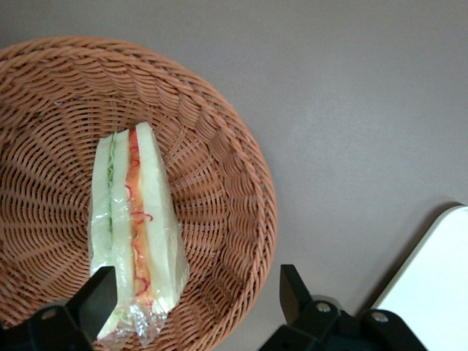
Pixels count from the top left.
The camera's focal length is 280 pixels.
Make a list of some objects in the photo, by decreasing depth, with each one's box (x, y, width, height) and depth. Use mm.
1. brown wicker basket: [0, 37, 276, 313]; 240 mm
2. wrapped sandwich: [89, 122, 100, 222]; 187 mm

